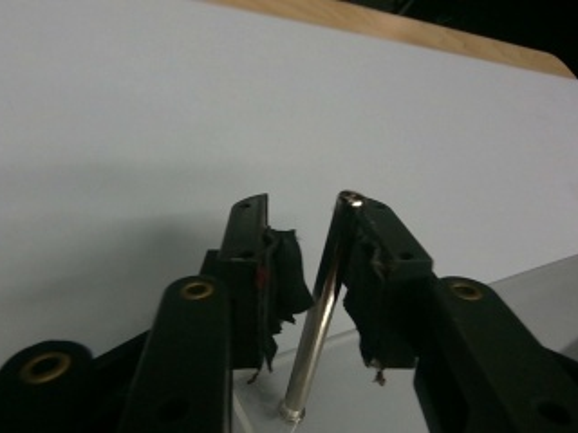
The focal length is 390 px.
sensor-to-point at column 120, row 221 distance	0.123 meters
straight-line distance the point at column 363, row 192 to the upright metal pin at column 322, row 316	0.098 meters
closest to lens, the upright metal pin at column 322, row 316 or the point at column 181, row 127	The upright metal pin at column 322, row 316
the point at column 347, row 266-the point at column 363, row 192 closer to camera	The point at column 347, row 266
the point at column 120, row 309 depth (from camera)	0.110 meters
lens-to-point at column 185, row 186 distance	0.141 meters
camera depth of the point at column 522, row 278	0.207 meters
